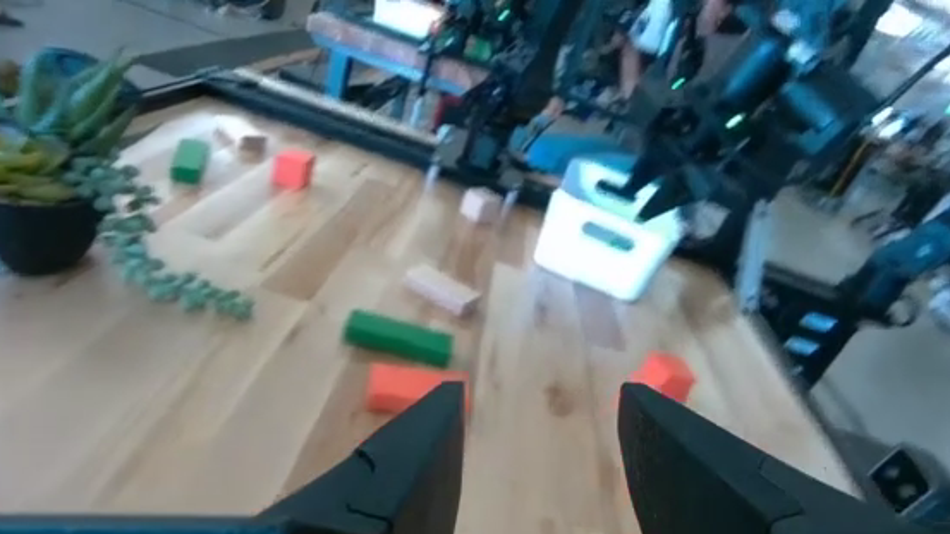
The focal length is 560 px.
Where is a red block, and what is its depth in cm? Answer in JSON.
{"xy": [292, 172], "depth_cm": 56.1}
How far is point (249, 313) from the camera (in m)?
0.373
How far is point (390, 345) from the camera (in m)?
0.387
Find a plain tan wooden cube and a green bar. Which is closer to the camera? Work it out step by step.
Plain tan wooden cube: at (449, 292), depth: about 46.1 cm
Green bar: at (380, 333), depth: about 38.5 cm
Depths: 38.5 < 46.1
Answer: green bar
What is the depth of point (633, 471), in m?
0.097
